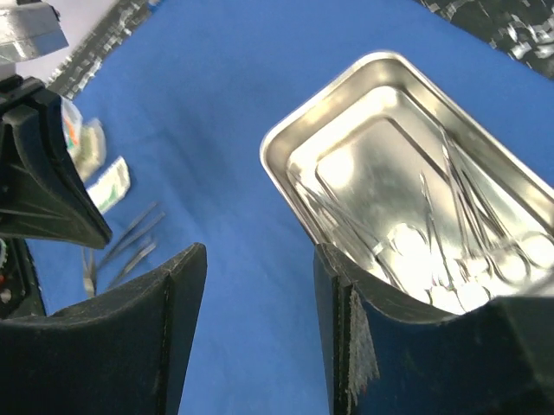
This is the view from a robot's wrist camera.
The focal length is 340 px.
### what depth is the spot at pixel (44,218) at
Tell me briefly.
In this image, the depth of the spot at pixel (44,218) is roughly 256 millimeters.

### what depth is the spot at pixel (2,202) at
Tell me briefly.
In this image, the depth of the spot at pixel (2,202) is roughly 233 millimeters.

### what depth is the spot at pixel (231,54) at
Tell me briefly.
In this image, the depth of the spot at pixel (231,54) is roughly 448 millimeters.

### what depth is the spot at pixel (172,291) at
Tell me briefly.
In this image, the depth of the spot at pixel (172,291) is roughly 99 millimeters.

